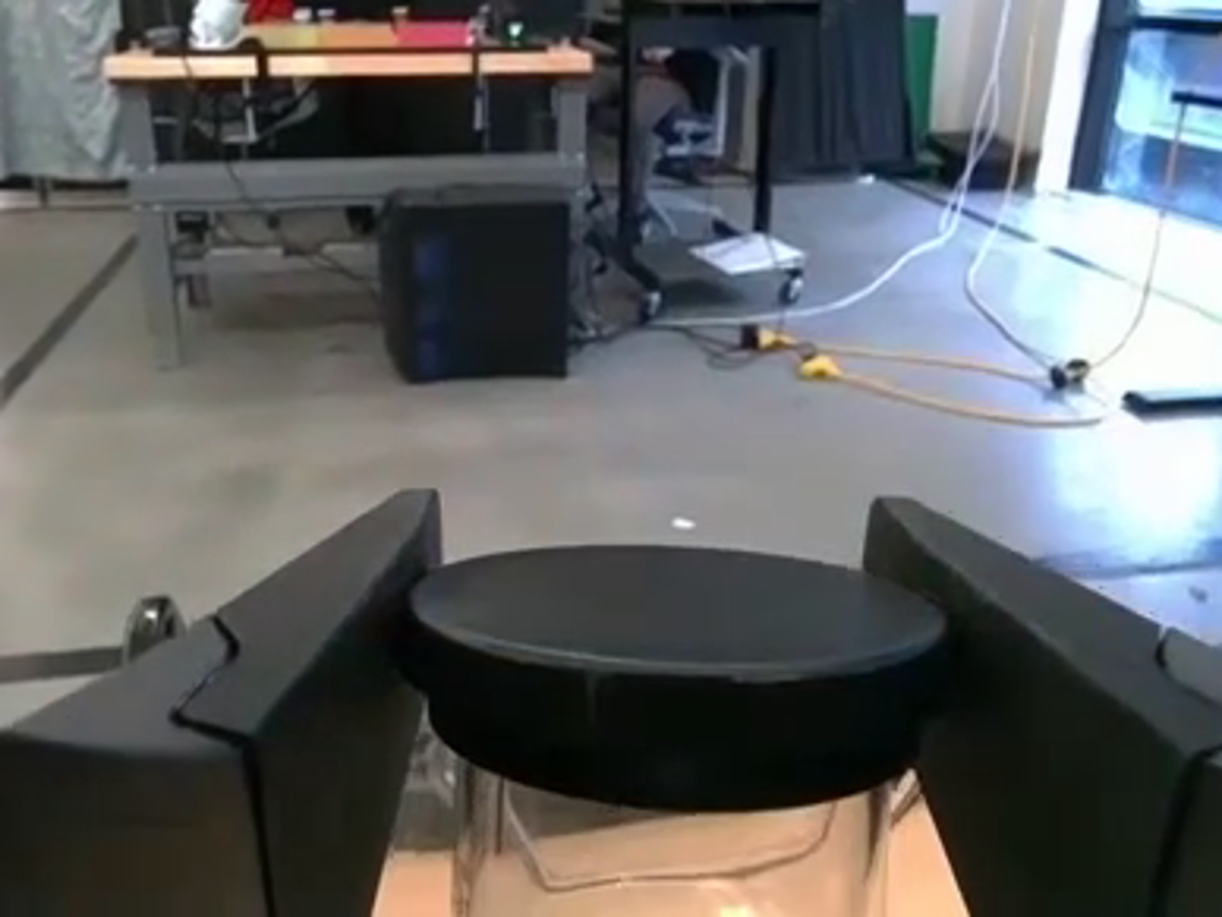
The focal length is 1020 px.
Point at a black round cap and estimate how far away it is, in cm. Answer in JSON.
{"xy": [659, 679], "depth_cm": 7.2}
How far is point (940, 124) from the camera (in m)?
5.197
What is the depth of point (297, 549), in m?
1.951
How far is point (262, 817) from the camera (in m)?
0.060
